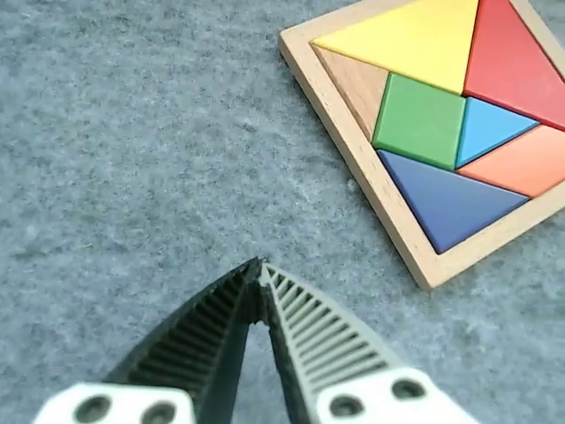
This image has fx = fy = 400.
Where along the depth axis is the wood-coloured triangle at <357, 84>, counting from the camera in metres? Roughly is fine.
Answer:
0.16m
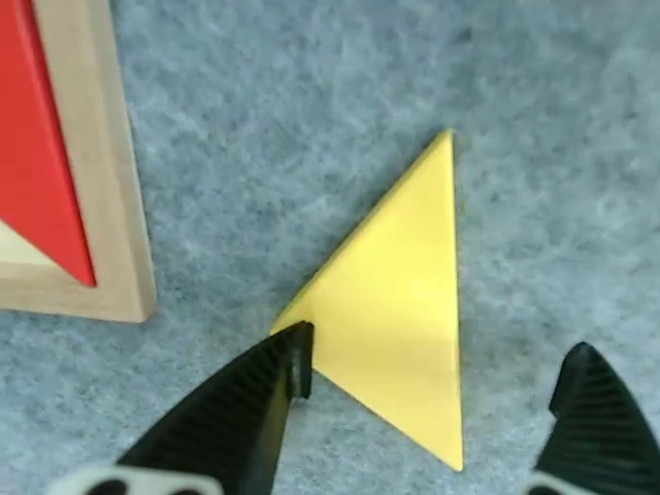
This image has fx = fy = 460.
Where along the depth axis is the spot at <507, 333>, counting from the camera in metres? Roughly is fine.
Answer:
0.12m
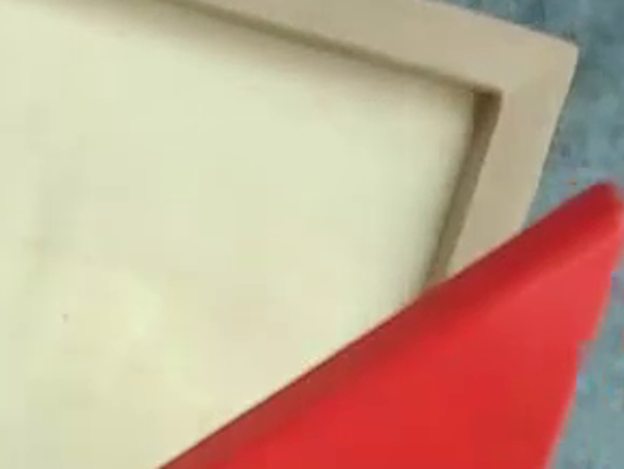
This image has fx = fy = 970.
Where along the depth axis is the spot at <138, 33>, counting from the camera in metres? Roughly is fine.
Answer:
0.15m
